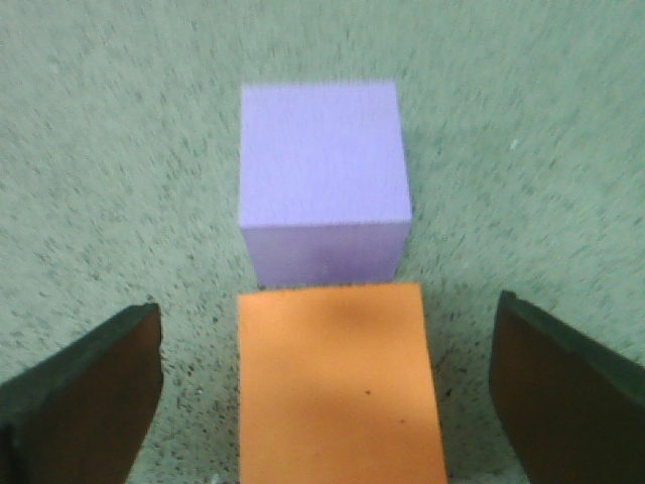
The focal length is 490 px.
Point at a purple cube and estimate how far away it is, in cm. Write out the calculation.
Pixel: (326, 214)
Endpoints: (240, 186), (407, 181)
Size in pixels = √((407 − 240)² + (186 − 181)²) = 167 px
Real size ≈ 6.0 cm
Depth = focal length × real size / size in pixels = 490 × 6.0 / 167 = 17.6 cm
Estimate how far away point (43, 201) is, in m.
0.24
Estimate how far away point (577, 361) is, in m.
0.08
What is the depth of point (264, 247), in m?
0.19
